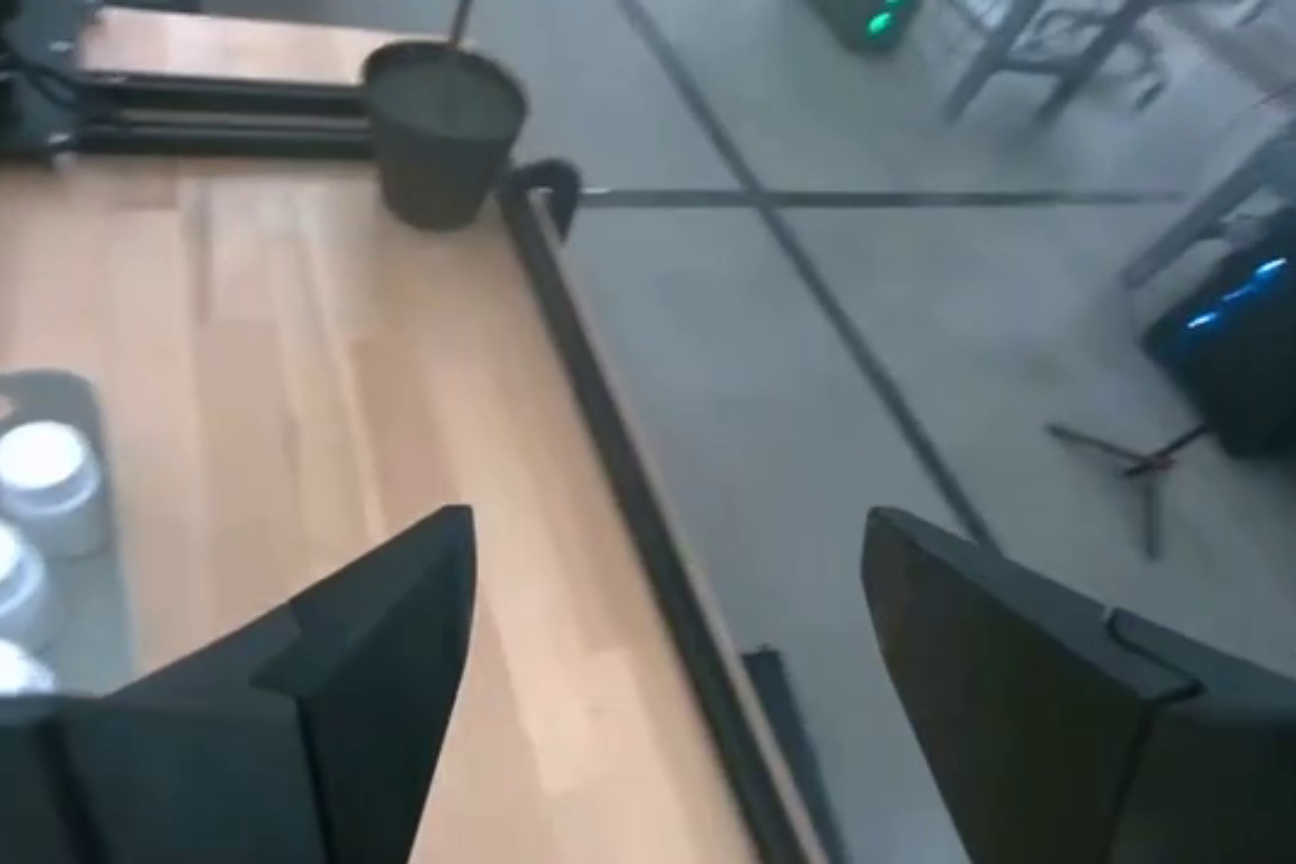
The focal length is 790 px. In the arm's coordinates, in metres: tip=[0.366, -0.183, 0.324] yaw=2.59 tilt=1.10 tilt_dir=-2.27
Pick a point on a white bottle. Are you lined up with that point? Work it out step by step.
White bottle: pixel (42, 462)
Spot straight below the gripper: below the picture
Offset right in the picture ~ -0.204 m
Offset up in the picture ~ 0.167 m
Picture right, in the arm's axes = (cos(yaw), sin(yaw)) = (cos(2.59), sin(2.59)) = (-0.852, 0.524)
Picture up, in the arm's axes = (-sin(yaw), cos(yaw)) = (-0.524, -0.852)
Move = offset right * picture right + offset up * picture up = -0.204 * (-0.852, 0.524) + 0.167 * (-0.524, -0.852) = (0.086, -0.249) m
New position = tip + move = (0.366, -0.183) + (0.086, -0.249) = (0.452, -0.432) m
Distance to move = sqrt(0.086**2 + (-0.249)**2) = 0.263 m
Lined up (within 0.02 m)? 0.263 >= 0.02, so no
